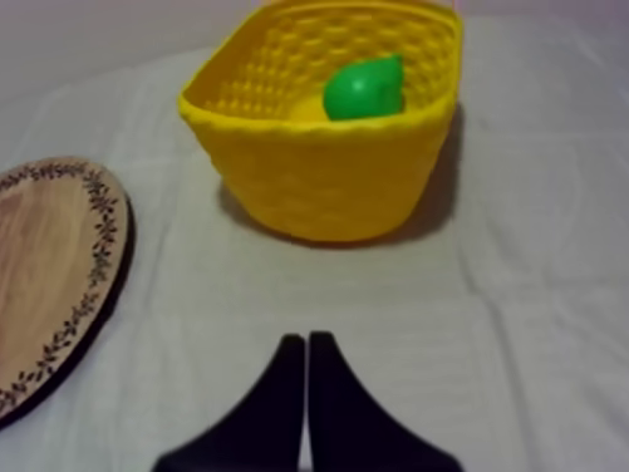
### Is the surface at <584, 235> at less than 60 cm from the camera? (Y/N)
Y

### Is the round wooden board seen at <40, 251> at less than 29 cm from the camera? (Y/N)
N

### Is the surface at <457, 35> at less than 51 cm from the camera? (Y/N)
Y

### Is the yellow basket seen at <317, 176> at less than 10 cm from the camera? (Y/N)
N

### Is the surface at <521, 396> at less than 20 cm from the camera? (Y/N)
N

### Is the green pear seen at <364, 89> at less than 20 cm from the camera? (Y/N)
N

